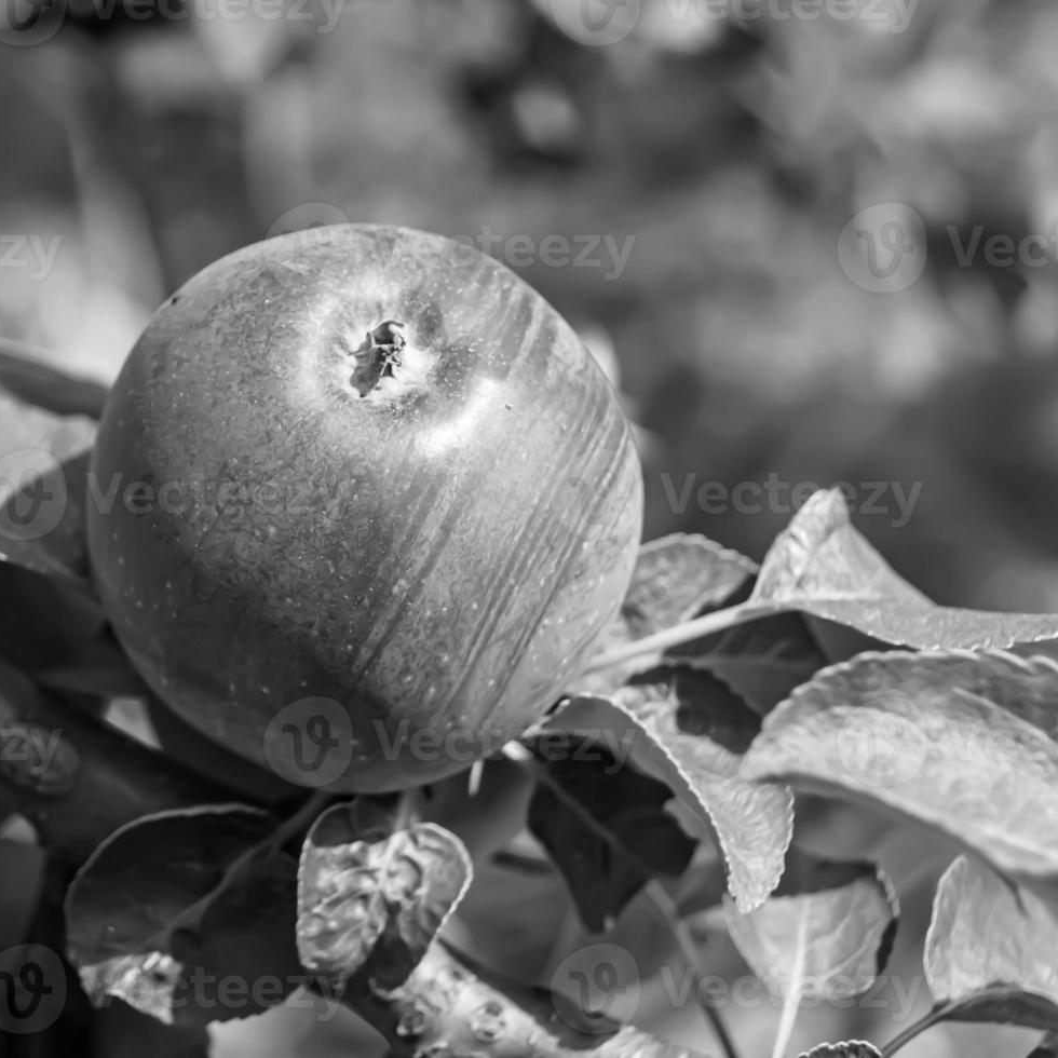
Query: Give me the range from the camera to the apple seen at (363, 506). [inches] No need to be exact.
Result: 12 inches
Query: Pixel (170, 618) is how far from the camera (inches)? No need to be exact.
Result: 12 inches
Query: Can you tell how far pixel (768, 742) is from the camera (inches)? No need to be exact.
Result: 13 inches
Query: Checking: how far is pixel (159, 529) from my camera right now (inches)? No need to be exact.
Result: 12 inches
